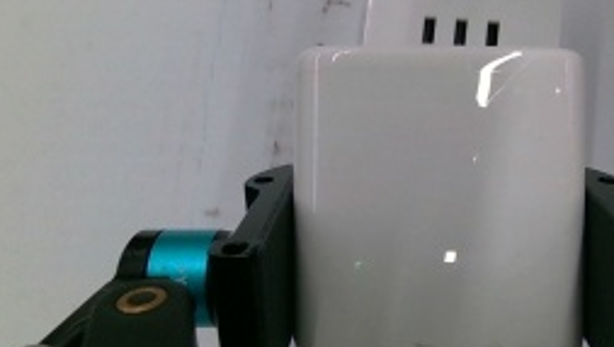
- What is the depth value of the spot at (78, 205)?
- That's 11.5 inches.
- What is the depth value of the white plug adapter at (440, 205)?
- That's 3.0 inches.
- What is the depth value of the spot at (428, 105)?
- That's 3.1 inches.
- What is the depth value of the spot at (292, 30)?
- That's 11.1 inches.
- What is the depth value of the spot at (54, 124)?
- That's 11.9 inches.
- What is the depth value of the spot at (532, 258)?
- That's 2.9 inches.
